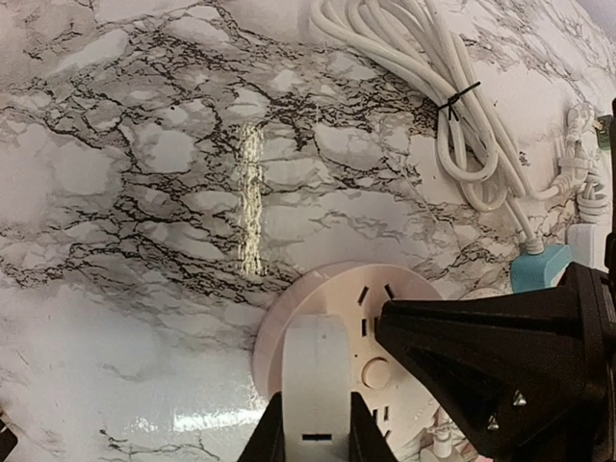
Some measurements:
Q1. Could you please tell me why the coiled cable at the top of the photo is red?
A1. It's actually white, not red.

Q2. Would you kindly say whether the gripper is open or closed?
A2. It looks open.

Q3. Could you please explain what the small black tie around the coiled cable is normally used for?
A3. It is normally used to hold a coiled cable neatly together.

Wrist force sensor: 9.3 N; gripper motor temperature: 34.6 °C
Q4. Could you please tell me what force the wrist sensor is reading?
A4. The wrist force sensor is reading 9.3 N.

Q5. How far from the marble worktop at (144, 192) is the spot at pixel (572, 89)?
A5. 41.9 cm

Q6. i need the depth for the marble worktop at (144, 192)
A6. 13.3 cm

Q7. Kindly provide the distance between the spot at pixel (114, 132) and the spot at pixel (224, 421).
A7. 15.2 cm

